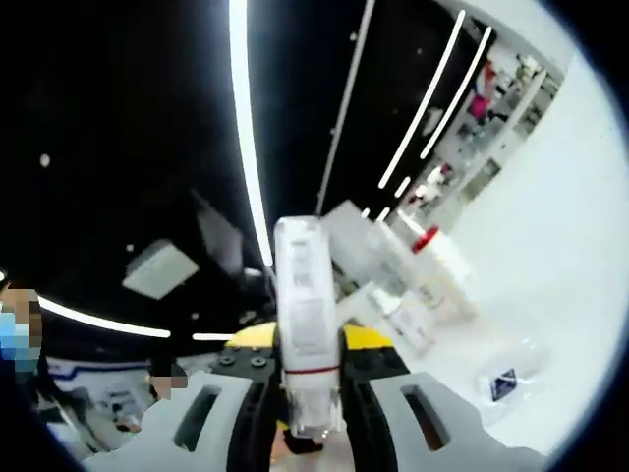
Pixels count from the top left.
1. Measure the straight-line distance from the point at (x=422, y=167) to the point at (x=195, y=82). Measure in meters.
~5.05 m
2. How do the point at (x=312, y=223) and the point at (x=418, y=74) compare, which is closer to the camera?
The point at (x=312, y=223)
3. Ranking the point at (x=195, y=82) and the point at (x=306, y=104) by distance from the camera, which comes out farther?
The point at (x=306, y=104)
